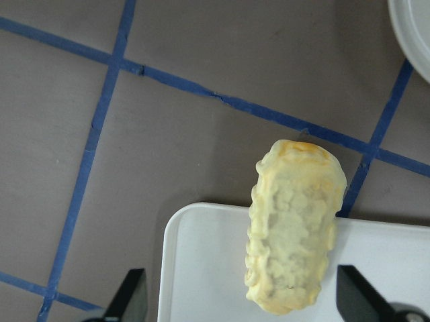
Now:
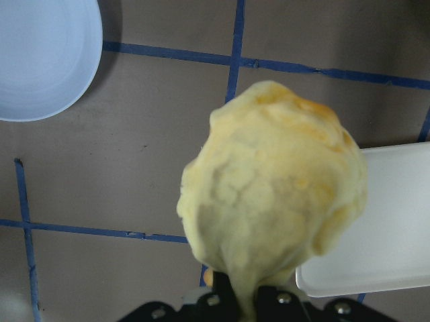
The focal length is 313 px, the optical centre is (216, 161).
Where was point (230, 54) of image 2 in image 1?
[110, 52]
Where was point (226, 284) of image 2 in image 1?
on the gripper
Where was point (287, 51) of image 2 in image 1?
[181, 64]
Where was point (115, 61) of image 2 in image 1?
out of view
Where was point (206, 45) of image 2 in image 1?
[83, 35]
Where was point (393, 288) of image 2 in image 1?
out of view
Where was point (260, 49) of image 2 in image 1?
[148, 53]
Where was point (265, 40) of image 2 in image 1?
[156, 44]
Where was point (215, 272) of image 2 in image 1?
on the gripper
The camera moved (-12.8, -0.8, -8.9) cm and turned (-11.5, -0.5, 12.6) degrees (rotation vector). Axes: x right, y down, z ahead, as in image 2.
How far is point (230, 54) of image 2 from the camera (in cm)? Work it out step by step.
Same point in image 1: (110, 52)
Lens distortion: small
Corrected for the turn = (110, 52) rotated by (11.5, 0.5, -12.6) degrees = (74, 5)
Disparity in x = 74 - 230 = -156 px
Pixels from centre = 74 - 216 = -142 px
Depth = (focal length * move right - pixels from centre * move ahead) / disparity = (313 * (-12.8) - (-142) * (-8.9)) / (-156) = (-4006.4 - 1263.8) / (-156) = -5270.2 / (-156) = 33.8 cm
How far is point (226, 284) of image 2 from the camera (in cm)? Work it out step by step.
Same point in image 1: it moves with the camera, so can't triangulate
Estimated depth ≈ 12.7 cm
